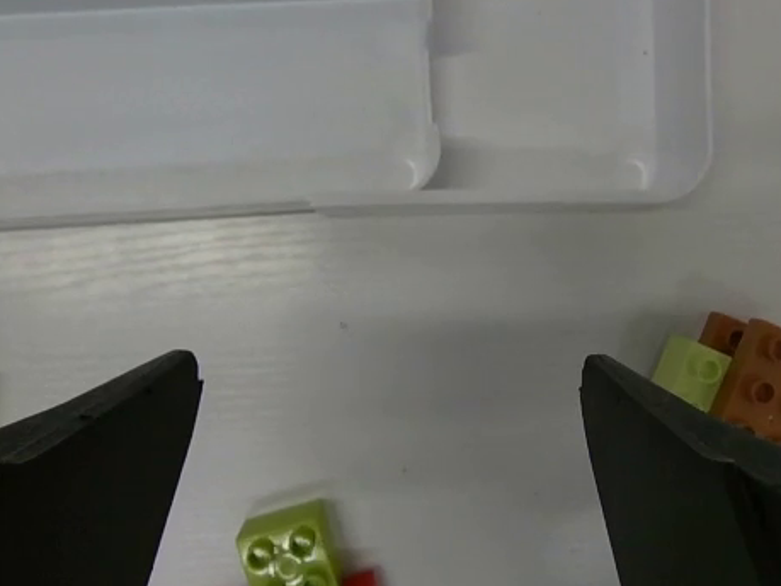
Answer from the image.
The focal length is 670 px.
Would pushing the orange-brown brick at <778, 380> away from the lime green brick at <286, 544> send it rightward in this image?
(1) yes
(2) no
(1)
If the robot collected items in top-down order as shown in the photo, which of the orange-brown brick at <778, 380> or the lime green brick at <286, 544> would be collected earlier?
(1) the orange-brown brick
(2) the lime green brick
(1)
Pulling the orange-brown brick at <778, 380> to centre it in the picture: is the trailing edge its left or right side?
(1) left
(2) right
(2)
If only the lime green brick at <286, 544> can be moved, which way, left or right, should it go in the camera image to line up with the gripper?
(1) right
(2) left
(1)
